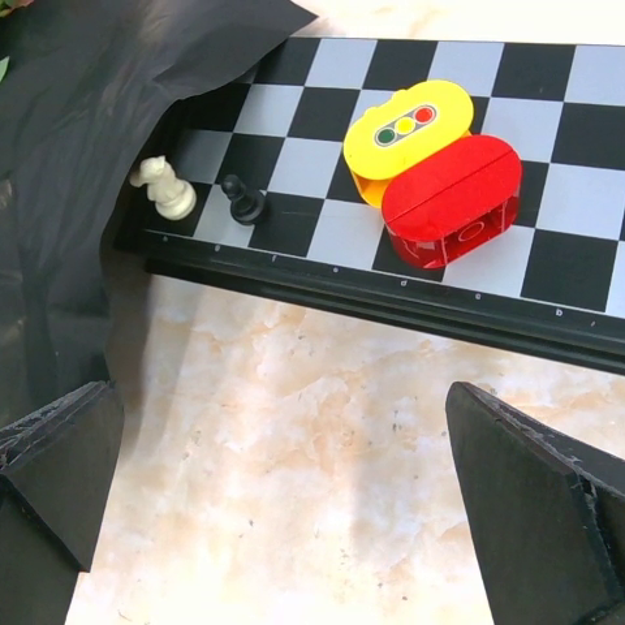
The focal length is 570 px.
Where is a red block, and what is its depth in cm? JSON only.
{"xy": [453, 195], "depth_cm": 24.8}
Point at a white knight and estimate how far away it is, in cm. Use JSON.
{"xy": [169, 192], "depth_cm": 31.5}
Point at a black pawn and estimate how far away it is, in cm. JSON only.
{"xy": [246, 198], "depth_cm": 30.7}
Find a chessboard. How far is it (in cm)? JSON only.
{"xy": [610, 285], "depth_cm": 24.7}
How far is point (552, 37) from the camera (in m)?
0.34
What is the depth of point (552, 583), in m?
0.09
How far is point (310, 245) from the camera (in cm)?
29.9
